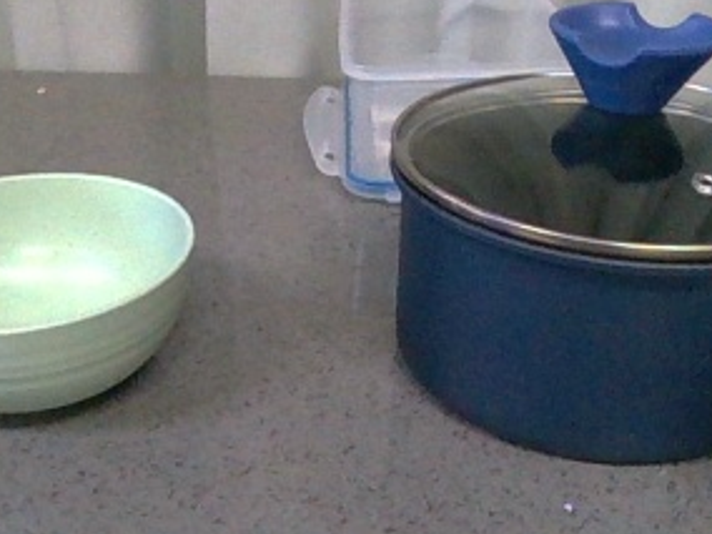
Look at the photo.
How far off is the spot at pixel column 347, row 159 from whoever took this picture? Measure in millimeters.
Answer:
Maybe 571 millimeters.
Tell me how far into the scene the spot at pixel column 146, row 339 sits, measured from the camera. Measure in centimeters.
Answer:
It's 36.2 centimeters away.
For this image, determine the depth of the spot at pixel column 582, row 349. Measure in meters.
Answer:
About 0.333 meters from the camera.
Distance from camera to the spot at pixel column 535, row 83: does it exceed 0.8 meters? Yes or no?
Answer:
No
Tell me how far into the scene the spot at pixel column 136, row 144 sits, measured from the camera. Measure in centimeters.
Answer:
Somewhere near 63.8 centimeters.
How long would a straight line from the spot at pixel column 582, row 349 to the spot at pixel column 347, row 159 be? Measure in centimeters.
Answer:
About 26.6 centimeters apart.
